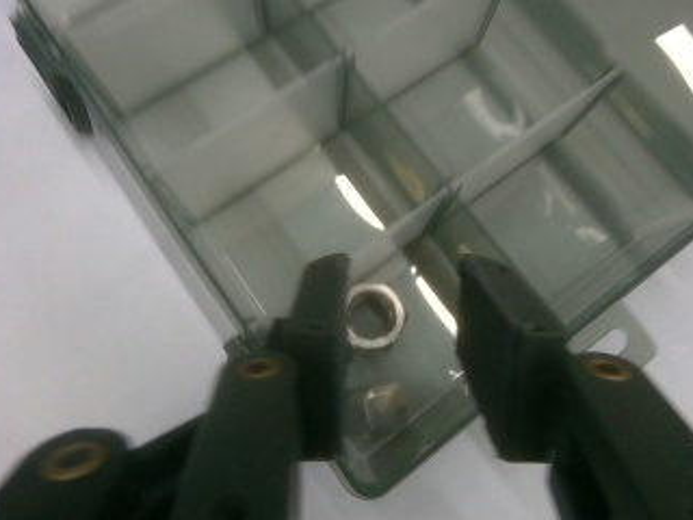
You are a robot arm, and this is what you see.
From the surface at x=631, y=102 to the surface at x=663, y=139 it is 17 millimetres.
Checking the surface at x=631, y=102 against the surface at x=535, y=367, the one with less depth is the surface at x=535, y=367.
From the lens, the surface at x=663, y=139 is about 144 millimetres away.
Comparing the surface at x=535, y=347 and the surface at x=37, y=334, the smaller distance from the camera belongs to the surface at x=535, y=347.
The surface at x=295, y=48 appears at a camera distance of 172 millimetres.
